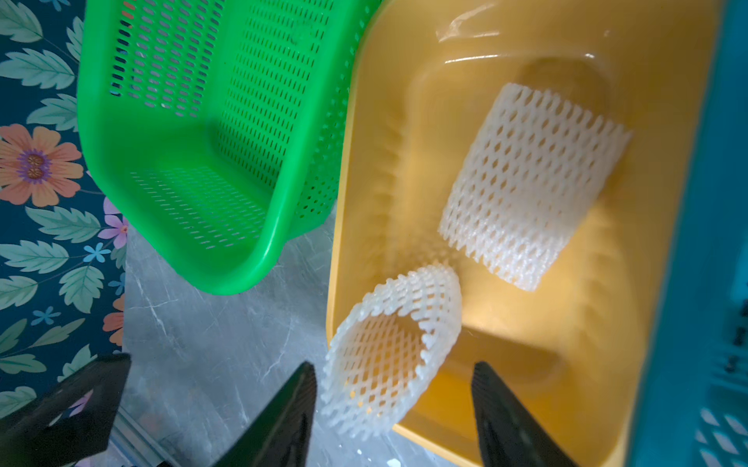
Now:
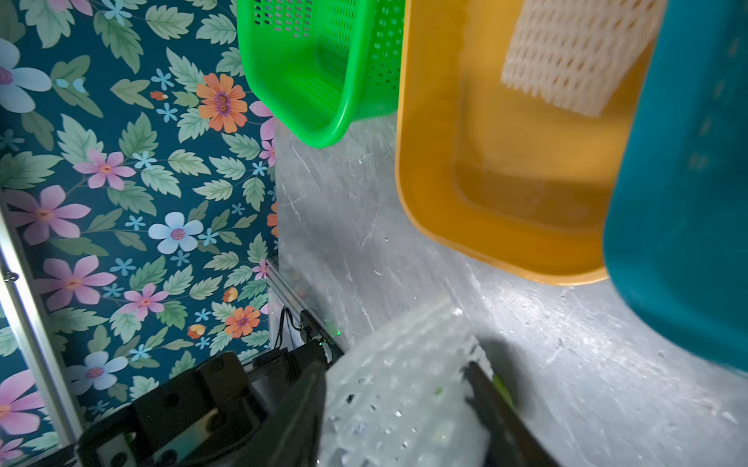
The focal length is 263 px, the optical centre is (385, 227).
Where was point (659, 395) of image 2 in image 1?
out of view
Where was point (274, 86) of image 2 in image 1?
[137, 178]
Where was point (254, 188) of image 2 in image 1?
[83, 281]
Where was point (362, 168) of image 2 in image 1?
[269, 280]
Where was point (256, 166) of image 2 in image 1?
[91, 250]
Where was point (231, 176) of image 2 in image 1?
[37, 269]
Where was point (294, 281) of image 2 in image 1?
[145, 417]
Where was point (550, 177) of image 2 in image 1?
[487, 328]
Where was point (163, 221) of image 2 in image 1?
out of view
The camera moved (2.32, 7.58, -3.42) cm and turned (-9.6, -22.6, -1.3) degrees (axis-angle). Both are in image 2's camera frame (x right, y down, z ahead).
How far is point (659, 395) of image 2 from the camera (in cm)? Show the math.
In image 1: out of view, so can't triangulate
Depth ≈ 16.9 cm
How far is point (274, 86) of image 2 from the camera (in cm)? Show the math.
In image 1: (137, 178)
Lens distortion: small, but non-square pixels can throw off triangulation
Depth ≈ 33.2 cm
